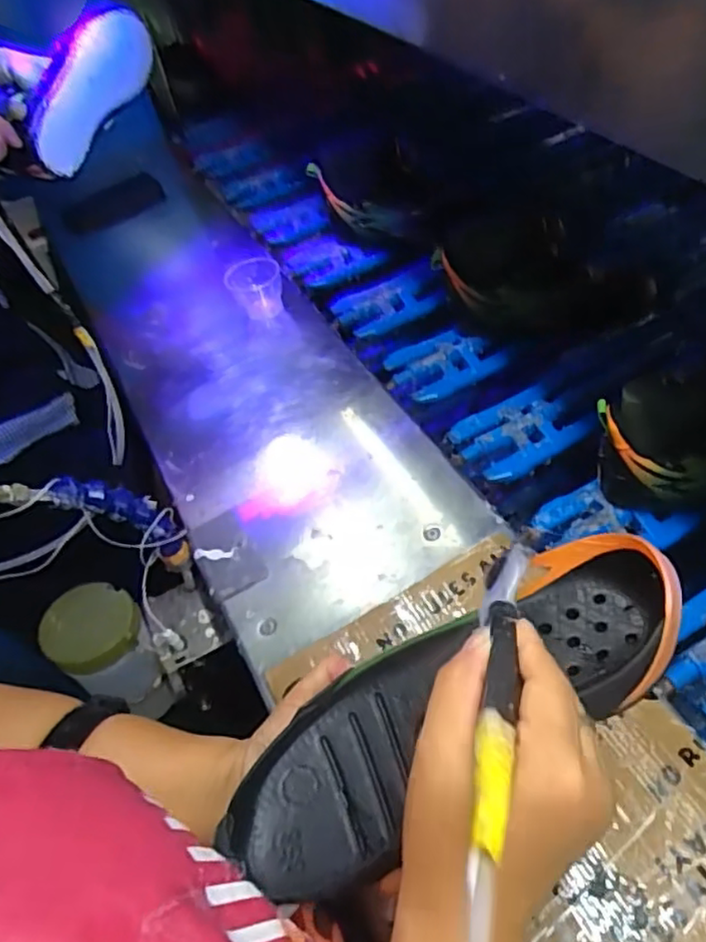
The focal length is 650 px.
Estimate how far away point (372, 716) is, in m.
0.31
